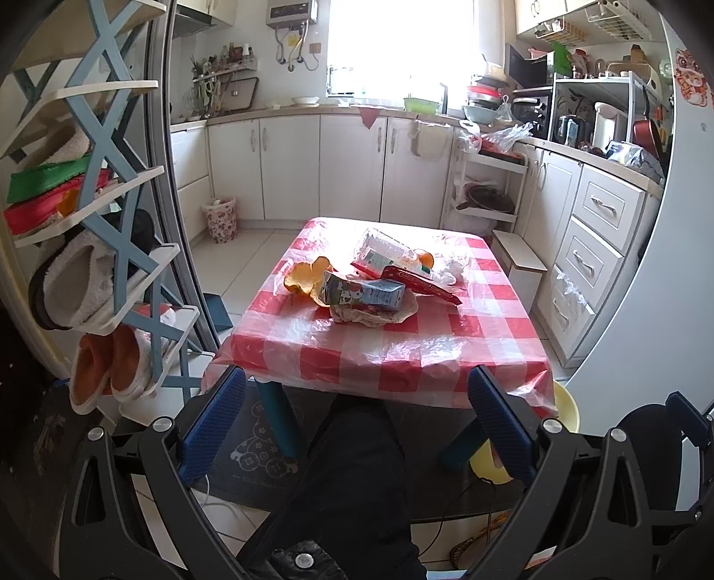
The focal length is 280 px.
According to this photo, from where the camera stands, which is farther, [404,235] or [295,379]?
[404,235]

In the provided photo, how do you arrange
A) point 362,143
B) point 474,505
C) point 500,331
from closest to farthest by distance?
point 500,331 < point 474,505 < point 362,143

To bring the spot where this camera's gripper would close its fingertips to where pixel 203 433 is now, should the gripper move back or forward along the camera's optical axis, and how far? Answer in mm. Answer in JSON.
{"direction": "back", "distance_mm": 61}

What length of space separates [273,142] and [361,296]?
1.42m

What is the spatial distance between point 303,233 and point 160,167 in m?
0.39

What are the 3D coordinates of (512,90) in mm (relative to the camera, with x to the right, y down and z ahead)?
(1116, -1417, 1327)

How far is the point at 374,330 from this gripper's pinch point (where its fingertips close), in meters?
0.28

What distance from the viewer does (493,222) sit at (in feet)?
4.42

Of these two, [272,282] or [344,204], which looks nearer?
[272,282]

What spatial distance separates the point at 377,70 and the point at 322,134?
0.82 m

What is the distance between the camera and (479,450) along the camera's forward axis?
0.56m

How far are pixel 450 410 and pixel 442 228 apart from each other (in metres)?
1.10

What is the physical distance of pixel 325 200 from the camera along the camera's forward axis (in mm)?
1590

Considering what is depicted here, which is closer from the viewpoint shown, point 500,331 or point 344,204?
point 500,331

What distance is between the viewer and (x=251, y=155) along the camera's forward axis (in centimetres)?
144.7

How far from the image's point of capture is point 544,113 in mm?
1050

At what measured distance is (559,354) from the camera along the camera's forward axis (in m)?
0.87

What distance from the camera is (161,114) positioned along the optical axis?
1.301 ft

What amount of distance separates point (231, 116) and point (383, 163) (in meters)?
0.97

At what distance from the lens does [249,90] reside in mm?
1551

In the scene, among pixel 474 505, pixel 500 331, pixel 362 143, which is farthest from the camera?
pixel 362 143

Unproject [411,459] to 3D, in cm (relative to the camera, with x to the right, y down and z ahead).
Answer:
(15.1, 45.0, 62.2)

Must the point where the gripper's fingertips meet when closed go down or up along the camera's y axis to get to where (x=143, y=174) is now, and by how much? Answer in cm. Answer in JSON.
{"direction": "up", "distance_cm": 22.2}

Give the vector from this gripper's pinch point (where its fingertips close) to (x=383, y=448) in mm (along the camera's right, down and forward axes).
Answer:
(35, 157, 165)

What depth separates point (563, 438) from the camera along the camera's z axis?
0.06 metres

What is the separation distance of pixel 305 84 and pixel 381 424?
214.9 centimetres

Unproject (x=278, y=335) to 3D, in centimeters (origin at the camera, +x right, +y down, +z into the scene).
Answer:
(-11.1, 6.6, 38.7)
